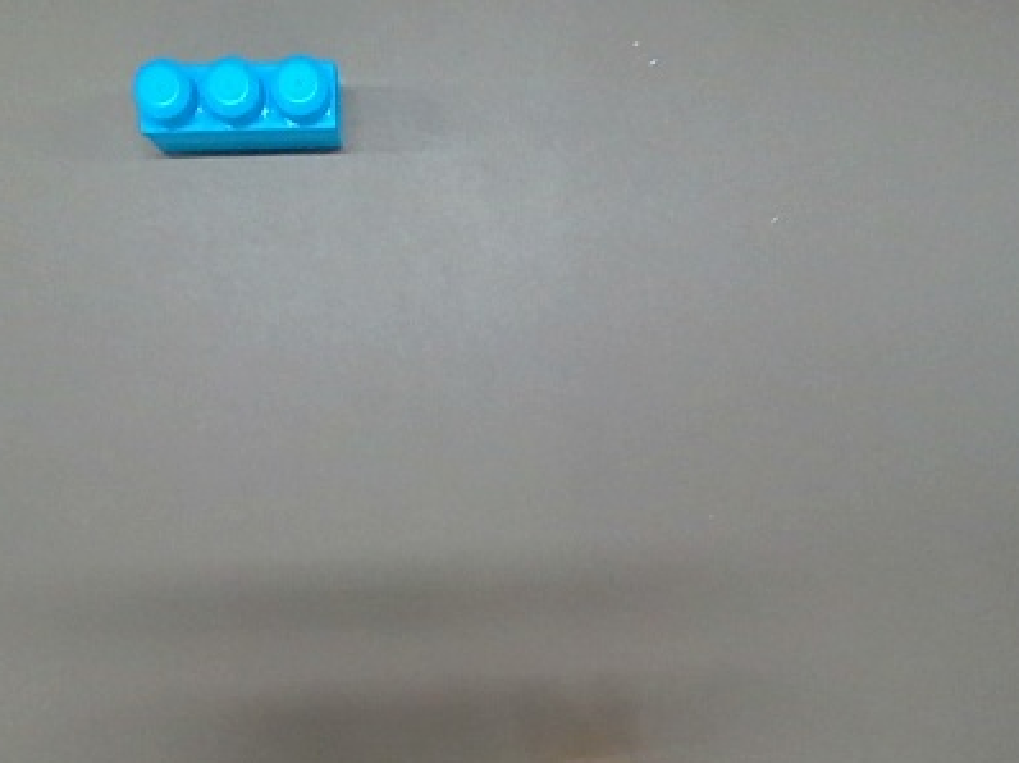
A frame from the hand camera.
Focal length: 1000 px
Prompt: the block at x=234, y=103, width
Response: Probably around 1.8 inches.

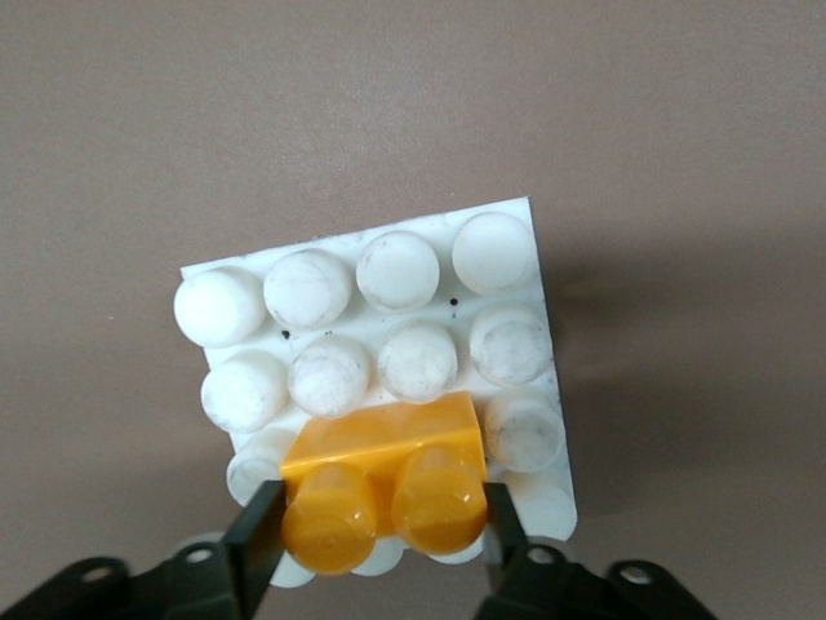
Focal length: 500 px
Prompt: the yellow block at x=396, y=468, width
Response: Probably around 2.3 inches.

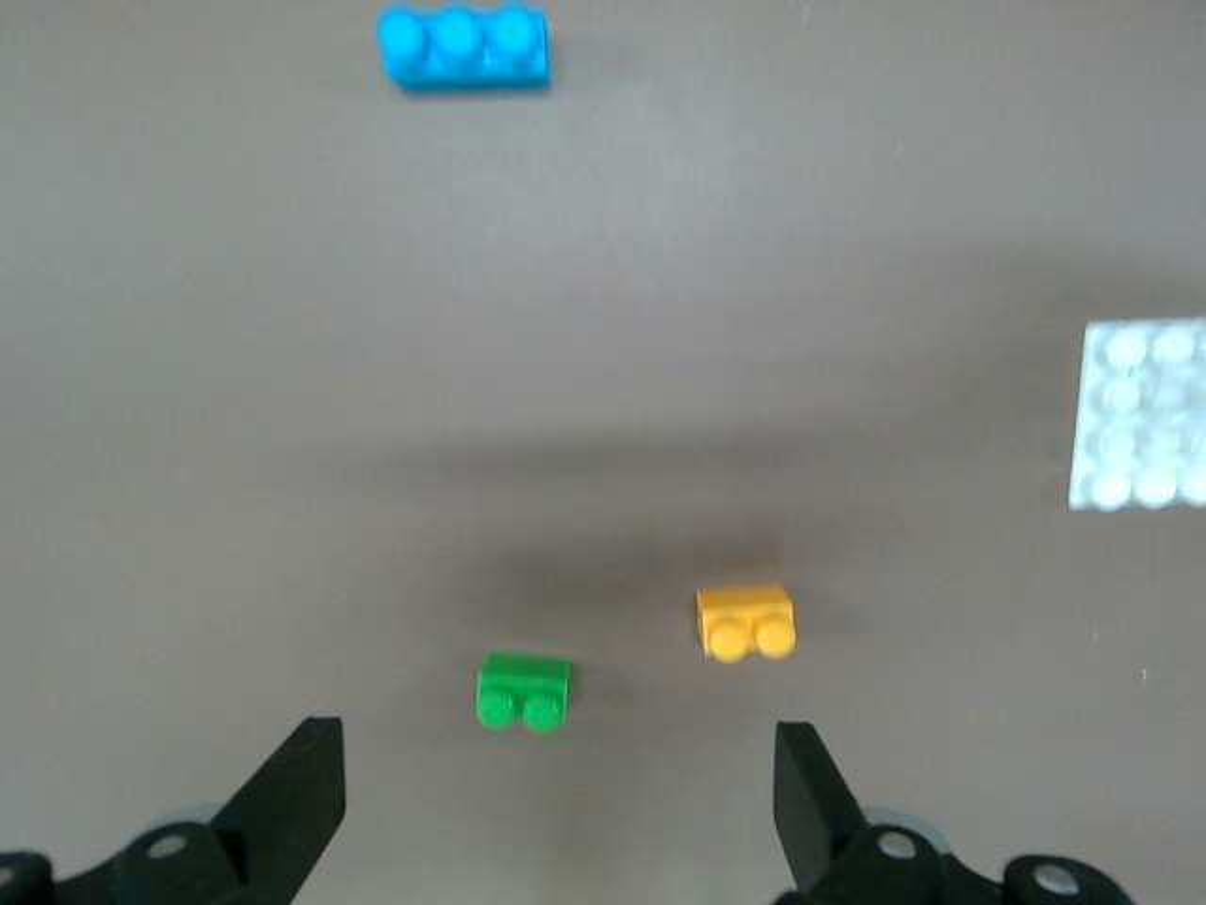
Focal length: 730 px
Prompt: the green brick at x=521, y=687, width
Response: Probably around 2.5 inches.

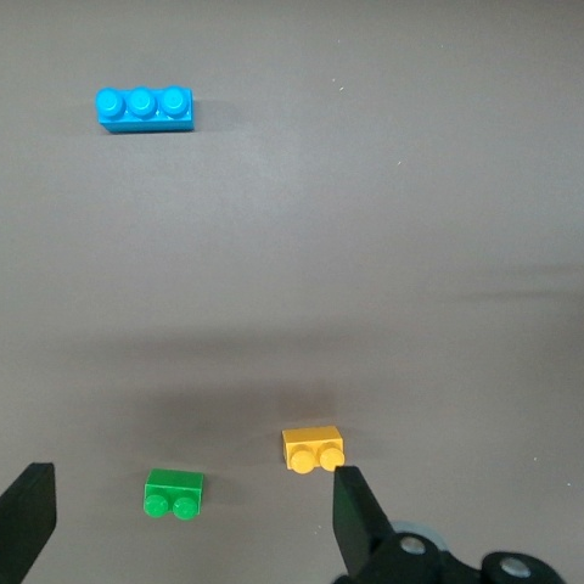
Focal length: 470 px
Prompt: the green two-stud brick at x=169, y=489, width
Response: Probably around 1.7 inches.

